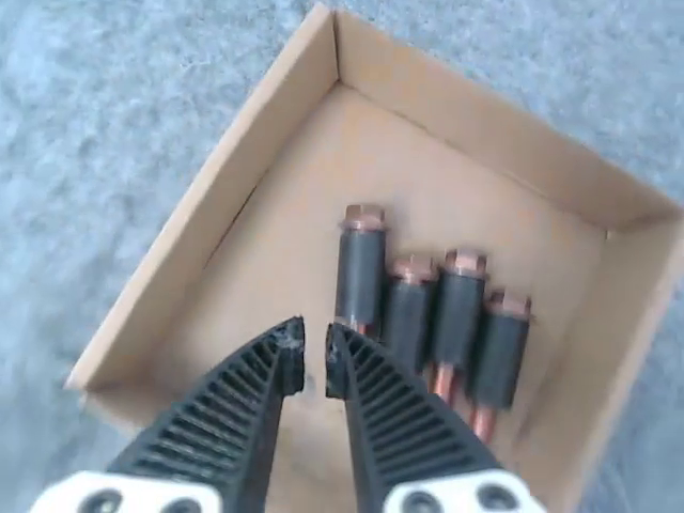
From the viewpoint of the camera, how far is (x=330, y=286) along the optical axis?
0.643 feet

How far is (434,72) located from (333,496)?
0.16m

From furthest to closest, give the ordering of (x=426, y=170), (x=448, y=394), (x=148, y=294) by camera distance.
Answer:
(x=426, y=170) > (x=448, y=394) > (x=148, y=294)

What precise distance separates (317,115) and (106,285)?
111mm

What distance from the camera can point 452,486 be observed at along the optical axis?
76 millimetres

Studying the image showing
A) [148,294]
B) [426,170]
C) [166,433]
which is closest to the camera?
[166,433]

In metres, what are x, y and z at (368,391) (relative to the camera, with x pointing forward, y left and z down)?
(0.104, -0.003, 0.029)

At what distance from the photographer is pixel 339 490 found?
0.595 ft

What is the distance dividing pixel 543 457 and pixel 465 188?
0.355 feet

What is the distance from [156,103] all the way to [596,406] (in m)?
0.21

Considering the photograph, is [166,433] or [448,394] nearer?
[166,433]

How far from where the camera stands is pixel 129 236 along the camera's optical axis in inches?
7.75

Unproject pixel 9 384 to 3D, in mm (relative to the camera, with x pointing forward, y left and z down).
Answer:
(183, 131, 48)

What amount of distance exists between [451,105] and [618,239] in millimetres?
87

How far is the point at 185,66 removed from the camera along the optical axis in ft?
0.70

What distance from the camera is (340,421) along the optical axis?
186mm

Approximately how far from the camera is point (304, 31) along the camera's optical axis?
173mm

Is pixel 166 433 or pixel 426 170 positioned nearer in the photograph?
pixel 166 433

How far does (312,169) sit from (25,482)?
16.2cm

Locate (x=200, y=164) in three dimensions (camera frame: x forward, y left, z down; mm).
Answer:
(205, 65, -40)

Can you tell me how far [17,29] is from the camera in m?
0.21

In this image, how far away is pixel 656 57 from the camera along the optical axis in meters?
0.23

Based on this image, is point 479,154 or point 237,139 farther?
point 479,154
